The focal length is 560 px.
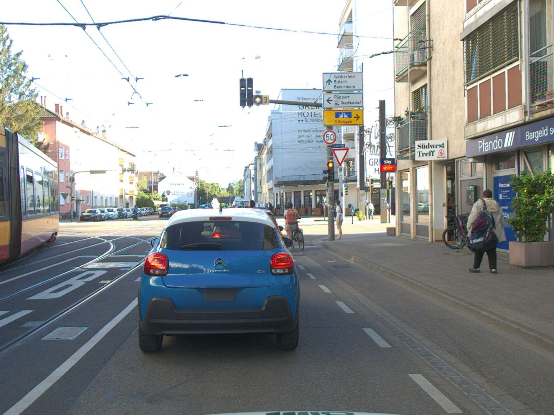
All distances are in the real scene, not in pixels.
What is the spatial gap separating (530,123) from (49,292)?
33.0 ft

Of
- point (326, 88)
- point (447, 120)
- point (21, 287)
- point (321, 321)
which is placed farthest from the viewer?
point (326, 88)

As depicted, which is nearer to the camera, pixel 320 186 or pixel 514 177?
pixel 514 177

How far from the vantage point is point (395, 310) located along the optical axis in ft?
27.3

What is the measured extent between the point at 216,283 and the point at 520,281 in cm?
626

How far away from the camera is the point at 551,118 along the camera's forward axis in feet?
36.1

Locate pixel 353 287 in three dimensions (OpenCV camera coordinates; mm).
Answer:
(1475, 1473, 10763)

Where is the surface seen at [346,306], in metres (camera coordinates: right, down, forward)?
(1.07, 1.47, 8.68)

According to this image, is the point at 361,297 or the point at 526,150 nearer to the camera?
the point at 361,297

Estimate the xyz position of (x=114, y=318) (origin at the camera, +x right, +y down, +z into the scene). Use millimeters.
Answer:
(-2237, 1459, 7714)

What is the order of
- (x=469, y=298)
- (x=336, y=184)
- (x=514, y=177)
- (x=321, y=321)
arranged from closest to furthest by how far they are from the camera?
(x=321, y=321), (x=469, y=298), (x=514, y=177), (x=336, y=184)

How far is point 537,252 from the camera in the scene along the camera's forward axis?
11318mm

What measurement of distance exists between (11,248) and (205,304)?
9.18 meters

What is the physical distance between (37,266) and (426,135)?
12.8 meters

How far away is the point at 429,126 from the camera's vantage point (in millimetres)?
18968

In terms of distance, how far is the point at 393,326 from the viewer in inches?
289

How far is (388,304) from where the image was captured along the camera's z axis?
8852mm

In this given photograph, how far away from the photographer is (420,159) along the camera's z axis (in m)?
17.9

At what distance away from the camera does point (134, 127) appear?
223 feet

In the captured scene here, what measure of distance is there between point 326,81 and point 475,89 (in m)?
9.72

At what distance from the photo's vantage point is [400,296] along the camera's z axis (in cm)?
933

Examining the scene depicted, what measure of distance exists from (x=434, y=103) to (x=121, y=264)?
1127 cm

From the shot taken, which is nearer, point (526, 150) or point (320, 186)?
point (526, 150)
